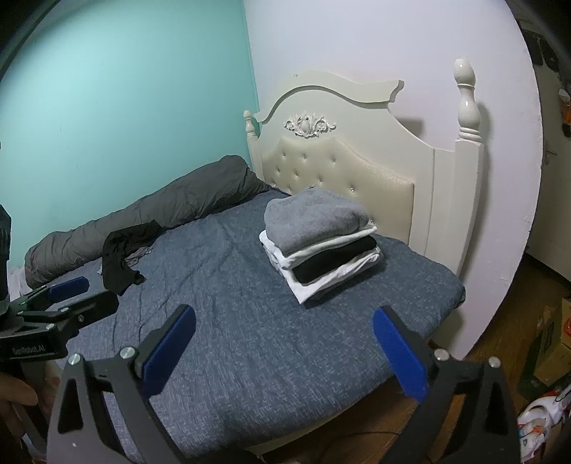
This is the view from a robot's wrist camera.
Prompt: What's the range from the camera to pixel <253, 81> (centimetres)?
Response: The distance from the camera to pixel <253, 81> is 128.0 cm.

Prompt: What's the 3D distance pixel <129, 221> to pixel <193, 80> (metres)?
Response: Straight-line distance, pixel <129, 221> to pixel <193, 80>: 1.026 m.

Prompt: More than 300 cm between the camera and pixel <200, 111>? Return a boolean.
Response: false

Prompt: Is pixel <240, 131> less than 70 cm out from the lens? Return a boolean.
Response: false

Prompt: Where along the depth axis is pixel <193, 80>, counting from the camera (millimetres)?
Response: The estimated depth of pixel <193, 80> from the camera is 1091 mm.

